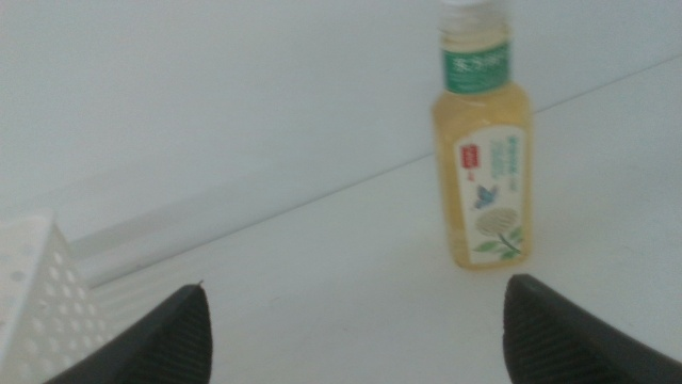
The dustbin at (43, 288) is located 9.2 in from the end effector's fingertips.
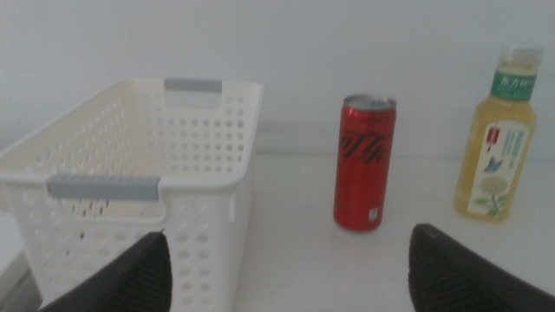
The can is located 11.6 in from the end effector's fingertips.
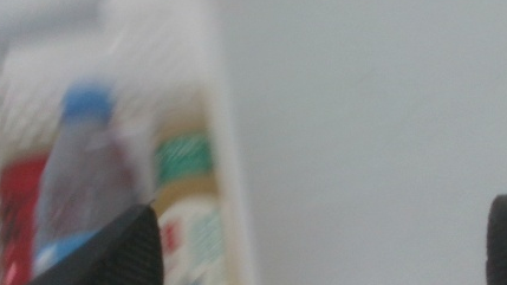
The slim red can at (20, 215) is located 13.3 in from the end effector's fingertips.
